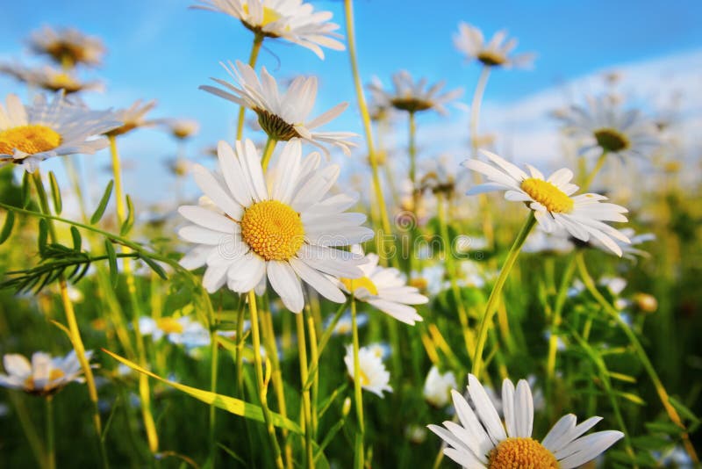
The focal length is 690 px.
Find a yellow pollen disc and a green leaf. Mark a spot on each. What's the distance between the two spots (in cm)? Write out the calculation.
Yellow pollen disc: pixel (273, 230), depth ≈ 15.6 cm
Green leaf: pixel (217, 400), depth ≈ 15.2 cm
Gap in the image plane ≈ 3.9 cm
Depth gap = 15.6 - 15.2 = 0.4 cm
Distance = √(gap in the image plane² + depth gap²) = √(3.9² + 0.4²) = 3.9 cm
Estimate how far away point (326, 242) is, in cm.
15.9
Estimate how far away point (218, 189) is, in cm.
15.4
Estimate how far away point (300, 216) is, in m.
0.164
